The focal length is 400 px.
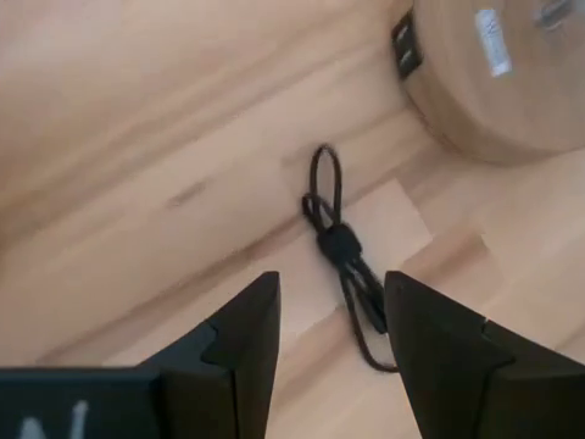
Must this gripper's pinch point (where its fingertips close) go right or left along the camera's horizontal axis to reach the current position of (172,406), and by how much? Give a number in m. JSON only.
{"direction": "left", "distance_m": 0.023}

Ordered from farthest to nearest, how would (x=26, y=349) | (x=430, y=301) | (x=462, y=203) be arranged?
(x=462, y=203), (x=26, y=349), (x=430, y=301)

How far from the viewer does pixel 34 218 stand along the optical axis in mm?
187

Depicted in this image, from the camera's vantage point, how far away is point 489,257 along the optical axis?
226mm

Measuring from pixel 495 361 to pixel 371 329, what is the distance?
0.517 feet

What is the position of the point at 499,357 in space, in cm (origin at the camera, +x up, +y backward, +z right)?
(-2.2, -6.1, 3.2)

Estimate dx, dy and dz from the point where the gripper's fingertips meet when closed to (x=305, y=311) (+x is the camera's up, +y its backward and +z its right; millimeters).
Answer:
(-28, -98, -5)

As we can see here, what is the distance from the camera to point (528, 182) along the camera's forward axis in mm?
233

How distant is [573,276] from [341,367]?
15.3 cm

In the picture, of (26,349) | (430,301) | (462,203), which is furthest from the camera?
(462,203)

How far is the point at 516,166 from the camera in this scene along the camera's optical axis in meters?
0.230

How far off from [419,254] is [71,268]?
7.07 inches

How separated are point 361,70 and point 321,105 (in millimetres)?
32

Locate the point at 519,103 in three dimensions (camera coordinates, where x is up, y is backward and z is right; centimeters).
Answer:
(5.9, -19.8, 11.6)

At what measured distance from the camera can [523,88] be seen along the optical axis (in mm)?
199

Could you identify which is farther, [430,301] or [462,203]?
[462,203]

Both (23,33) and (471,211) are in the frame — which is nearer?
(23,33)

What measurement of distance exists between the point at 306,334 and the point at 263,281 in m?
0.117

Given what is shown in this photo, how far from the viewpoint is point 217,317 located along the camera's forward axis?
7.7 cm

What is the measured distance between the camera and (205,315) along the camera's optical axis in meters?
0.198

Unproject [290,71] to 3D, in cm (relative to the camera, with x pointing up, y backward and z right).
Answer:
(8.0, -21.3, -0.1)

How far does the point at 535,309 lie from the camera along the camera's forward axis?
229 millimetres

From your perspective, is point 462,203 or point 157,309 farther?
point 462,203

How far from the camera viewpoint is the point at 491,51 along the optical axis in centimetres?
19.7

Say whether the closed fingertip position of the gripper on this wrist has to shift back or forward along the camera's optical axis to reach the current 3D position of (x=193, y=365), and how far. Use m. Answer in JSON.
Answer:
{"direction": "back", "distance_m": 0.050}

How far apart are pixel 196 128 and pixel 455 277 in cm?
16.3

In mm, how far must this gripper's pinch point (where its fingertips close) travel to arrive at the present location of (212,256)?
105
